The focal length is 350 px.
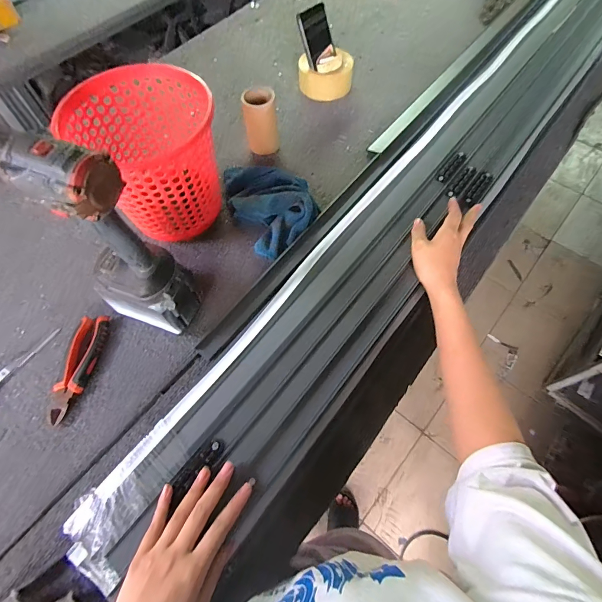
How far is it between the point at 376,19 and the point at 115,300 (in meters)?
0.940

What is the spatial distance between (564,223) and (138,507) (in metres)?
2.190

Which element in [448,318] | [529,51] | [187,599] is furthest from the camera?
[529,51]

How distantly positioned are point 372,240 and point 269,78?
1.682 ft

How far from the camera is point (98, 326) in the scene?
511mm

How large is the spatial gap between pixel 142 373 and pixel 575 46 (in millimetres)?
1044

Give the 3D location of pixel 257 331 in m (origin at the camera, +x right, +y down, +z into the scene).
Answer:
(-0.057, 0.041, 0.469)

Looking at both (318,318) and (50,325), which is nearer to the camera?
(318,318)

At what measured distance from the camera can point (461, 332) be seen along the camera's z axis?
435mm

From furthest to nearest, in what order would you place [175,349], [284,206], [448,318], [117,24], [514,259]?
[514,259]
[117,24]
[284,206]
[175,349]
[448,318]

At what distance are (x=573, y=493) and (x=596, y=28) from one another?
129.2 cm

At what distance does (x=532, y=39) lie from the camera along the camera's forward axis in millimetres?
755

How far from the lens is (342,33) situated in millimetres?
863

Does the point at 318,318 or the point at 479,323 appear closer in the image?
the point at 318,318

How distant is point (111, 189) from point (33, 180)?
5.5 cm

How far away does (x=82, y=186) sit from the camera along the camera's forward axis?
28.0 centimetres

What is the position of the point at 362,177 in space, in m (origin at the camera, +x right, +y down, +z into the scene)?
(0.110, -0.220, 0.632)

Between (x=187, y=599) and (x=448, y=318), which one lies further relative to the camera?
(x=448, y=318)

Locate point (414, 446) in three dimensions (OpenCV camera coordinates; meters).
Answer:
(0.432, 0.556, 1.353)

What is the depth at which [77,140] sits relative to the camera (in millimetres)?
483

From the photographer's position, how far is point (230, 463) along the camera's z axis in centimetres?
37.1

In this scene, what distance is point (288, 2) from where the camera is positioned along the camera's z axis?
3.069 feet

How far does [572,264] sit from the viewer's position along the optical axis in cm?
169.1
